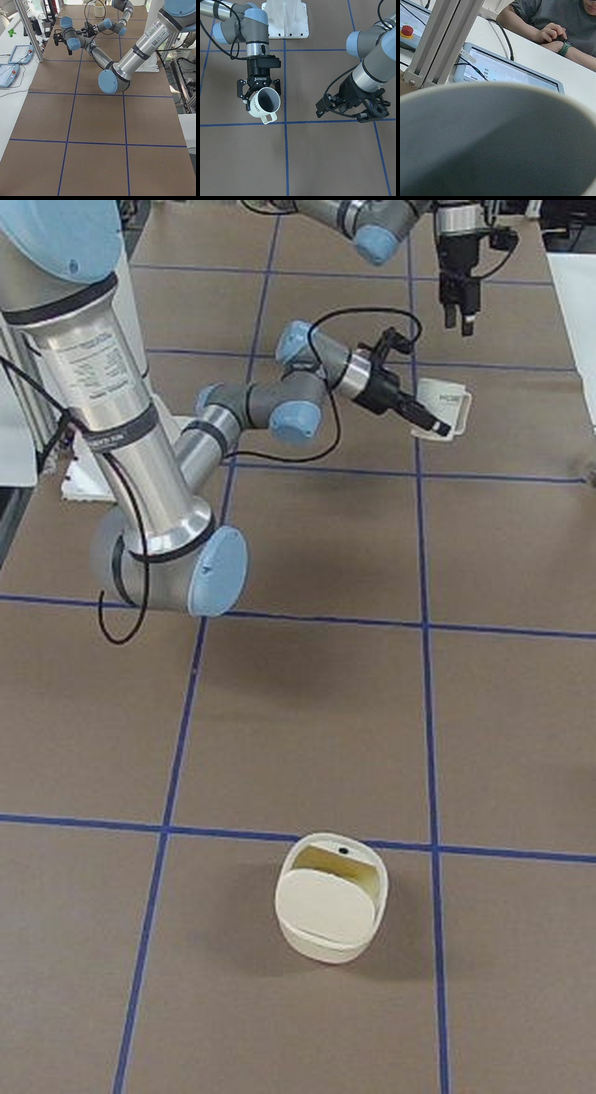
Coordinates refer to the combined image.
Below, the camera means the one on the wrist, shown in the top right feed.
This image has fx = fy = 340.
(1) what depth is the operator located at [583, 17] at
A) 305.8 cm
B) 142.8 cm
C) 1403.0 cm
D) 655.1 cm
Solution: B
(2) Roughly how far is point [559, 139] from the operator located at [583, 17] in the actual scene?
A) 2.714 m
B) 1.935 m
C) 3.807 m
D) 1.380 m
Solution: D
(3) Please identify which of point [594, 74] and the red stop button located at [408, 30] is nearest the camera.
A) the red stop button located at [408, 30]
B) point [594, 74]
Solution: A
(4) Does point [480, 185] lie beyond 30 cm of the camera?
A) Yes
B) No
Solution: B
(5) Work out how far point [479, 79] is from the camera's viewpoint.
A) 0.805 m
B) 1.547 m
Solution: A
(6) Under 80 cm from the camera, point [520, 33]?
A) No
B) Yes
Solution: A
